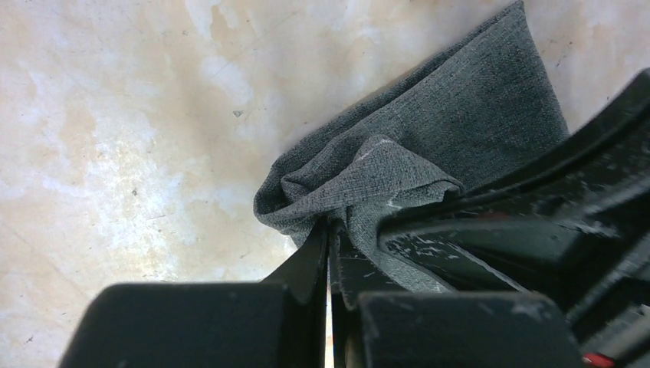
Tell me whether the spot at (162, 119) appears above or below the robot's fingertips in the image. In the image, the spot at (162, 119) is above the robot's fingertips.
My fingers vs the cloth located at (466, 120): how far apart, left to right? 6.9 centimetres to the right, more or less.
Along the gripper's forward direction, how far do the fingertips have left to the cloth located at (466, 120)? Looks like 5.1 centimetres.
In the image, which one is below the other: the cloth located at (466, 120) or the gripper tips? The gripper tips appear below the cloth located at (466, 120) in the image.
